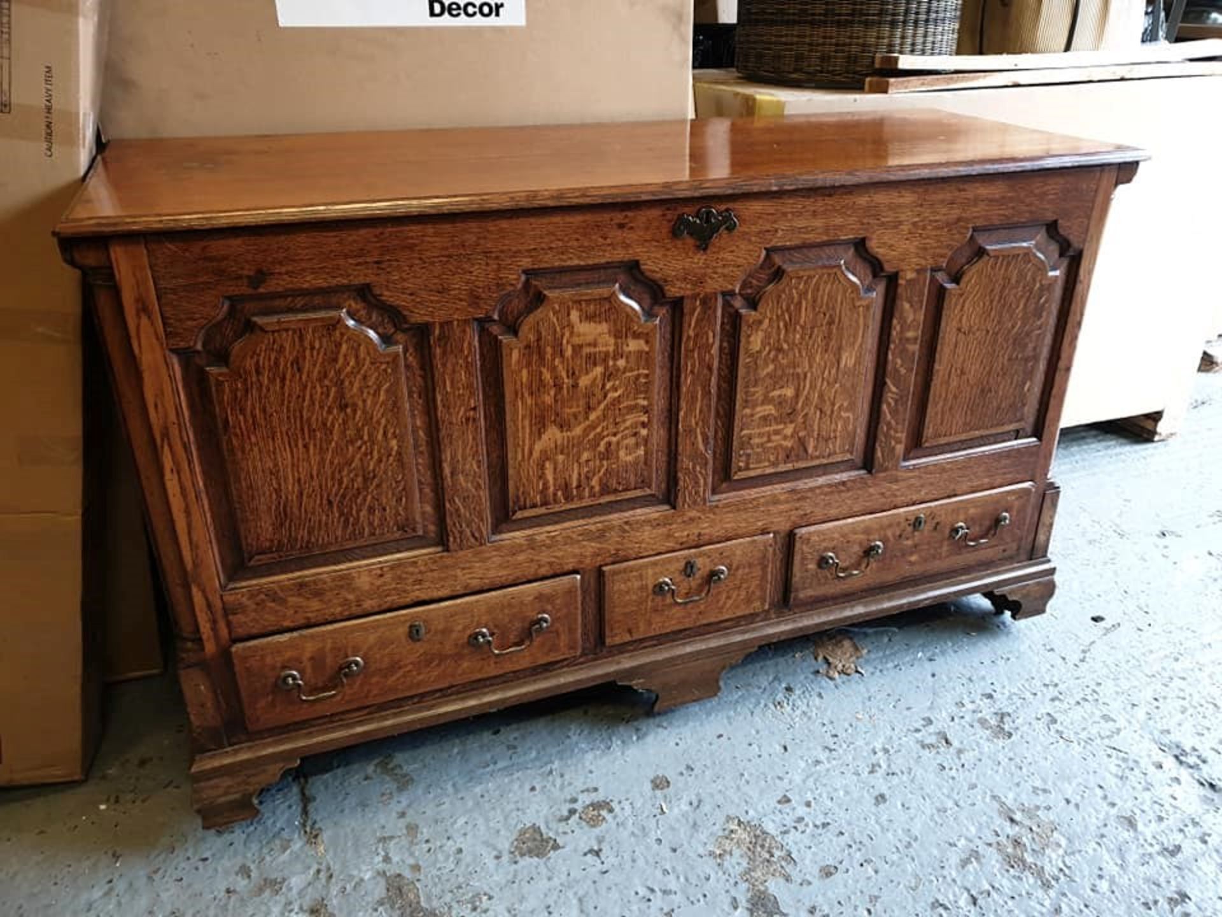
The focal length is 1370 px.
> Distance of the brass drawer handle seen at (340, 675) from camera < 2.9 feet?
No
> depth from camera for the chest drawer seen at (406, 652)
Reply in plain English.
The chest drawer seen at (406, 652) sits 6.0 feet from the camera.
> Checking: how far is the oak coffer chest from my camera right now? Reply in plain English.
From where the picture was taken, the oak coffer chest is about 5.8 feet away.
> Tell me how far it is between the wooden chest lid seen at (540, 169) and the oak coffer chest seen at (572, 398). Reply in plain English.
In the real scene, the wooden chest lid seen at (540, 169) and the oak coffer chest seen at (572, 398) are separated by 1.0 feet, point to point.
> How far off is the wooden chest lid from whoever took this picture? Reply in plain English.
The camera sees the wooden chest lid at a depth of 5.8 feet.
